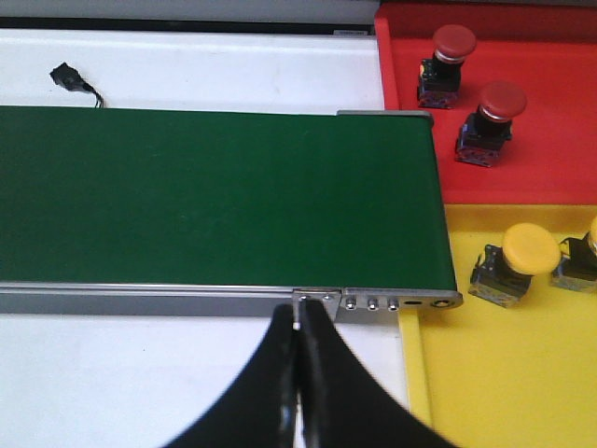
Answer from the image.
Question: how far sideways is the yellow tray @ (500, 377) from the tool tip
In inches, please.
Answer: 5.8 inches to the right, approximately.

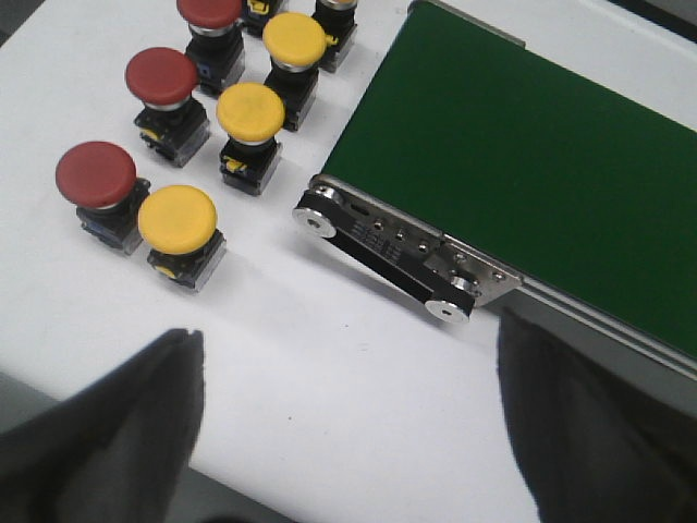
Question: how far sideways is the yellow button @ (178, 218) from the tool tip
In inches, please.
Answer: 3.4 inches to the left, approximately.

